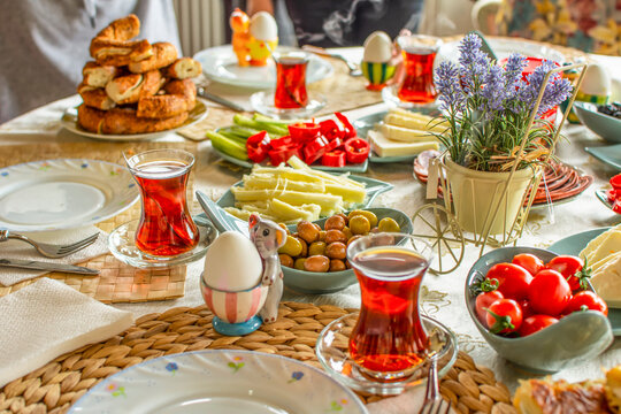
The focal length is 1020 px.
In the real world, the longest dimension of the rimmed dinner plate at (131, 137) is about 17.3 cm.
To grasp the bowl of cherry tomatoes at (537, 308), the gripper must open about 11.6 cm.
Looking at the small dish at (313, 166) and the bowl of cherry tomatoes at (537, 308), what sits nearer the lens is the bowl of cherry tomatoes.
From one end to the other, the small dish at (313, 166) is roughly 16.9 cm.
In the comparison between the rimmed dinner plate at (131, 137) and the turquoise bowl at (549, 339), the closer to the camera is the turquoise bowl.
